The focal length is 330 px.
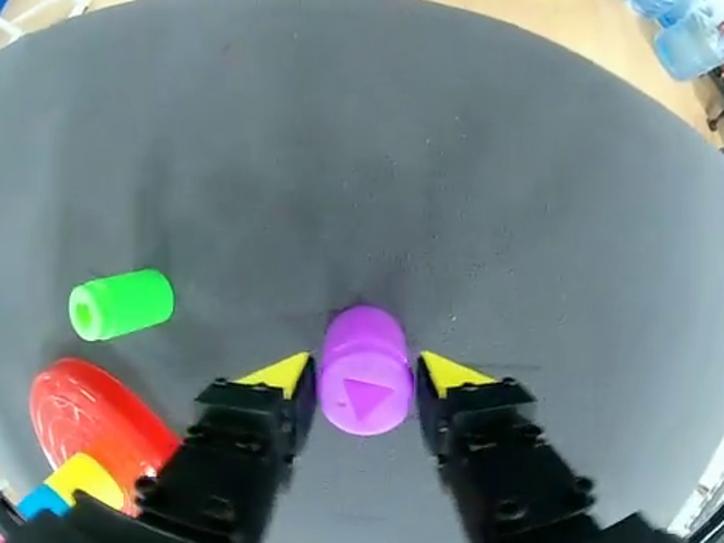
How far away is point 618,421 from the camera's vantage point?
14.4 centimetres

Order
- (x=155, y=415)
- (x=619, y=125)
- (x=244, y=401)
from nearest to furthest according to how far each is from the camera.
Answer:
(x=244, y=401) → (x=619, y=125) → (x=155, y=415)

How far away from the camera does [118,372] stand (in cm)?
15.0

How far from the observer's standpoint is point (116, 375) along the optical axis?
150 millimetres

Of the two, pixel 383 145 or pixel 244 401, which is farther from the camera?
pixel 383 145

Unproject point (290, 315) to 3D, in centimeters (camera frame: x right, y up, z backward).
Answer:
(-3.1, -2.0, -14.2)

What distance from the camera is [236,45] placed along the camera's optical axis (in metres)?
0.13

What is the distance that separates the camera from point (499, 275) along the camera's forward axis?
0.452 feet

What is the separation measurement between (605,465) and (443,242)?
0.651ft

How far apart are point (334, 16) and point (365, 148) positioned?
7.7 cm

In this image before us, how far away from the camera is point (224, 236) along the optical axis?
14.0 cm

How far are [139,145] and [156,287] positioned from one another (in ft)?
0.25

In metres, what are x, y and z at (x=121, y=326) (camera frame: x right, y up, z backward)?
(-0.101, -0.026, -0.109)

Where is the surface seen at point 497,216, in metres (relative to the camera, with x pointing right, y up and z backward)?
(0.060, 0.024, -0.135)

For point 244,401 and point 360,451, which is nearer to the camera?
point 244,401

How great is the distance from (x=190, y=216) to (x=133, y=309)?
5.2 cm

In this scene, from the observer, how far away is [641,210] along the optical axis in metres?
0.13

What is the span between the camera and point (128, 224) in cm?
14.1

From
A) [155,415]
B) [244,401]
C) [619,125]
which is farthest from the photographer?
[155,415]

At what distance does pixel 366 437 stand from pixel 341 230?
10.1cm

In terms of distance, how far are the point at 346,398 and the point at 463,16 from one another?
0.18 m

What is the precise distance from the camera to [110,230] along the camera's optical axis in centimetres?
14.1
